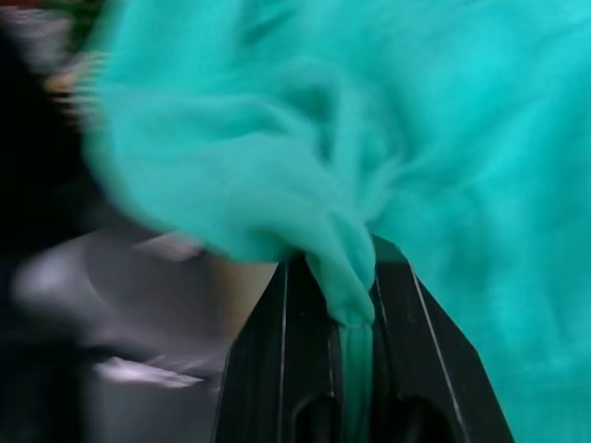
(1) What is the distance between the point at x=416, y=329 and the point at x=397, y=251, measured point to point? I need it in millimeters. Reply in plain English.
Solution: The distance of the point at x=416, y=329 from the point at x=397, y=251 is about 14 mm.
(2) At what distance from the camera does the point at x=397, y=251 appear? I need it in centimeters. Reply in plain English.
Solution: Along the camera's viewing axis, the point at x=397, y=251 is 7.4 cm out.
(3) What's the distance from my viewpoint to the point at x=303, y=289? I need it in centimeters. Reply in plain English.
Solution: From the viewpoint of this photo, the point at x=303, y=289 is 6.9 cm away.
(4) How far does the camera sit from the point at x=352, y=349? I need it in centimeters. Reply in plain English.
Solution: The z-distance from the camera to the point at x=352, y=349 is 6.6 cm.
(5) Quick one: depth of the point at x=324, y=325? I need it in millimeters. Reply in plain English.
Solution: The point at x=324, y=325 lies at roughly 64 mm from the camera.
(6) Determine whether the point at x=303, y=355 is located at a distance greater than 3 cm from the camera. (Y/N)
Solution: Y
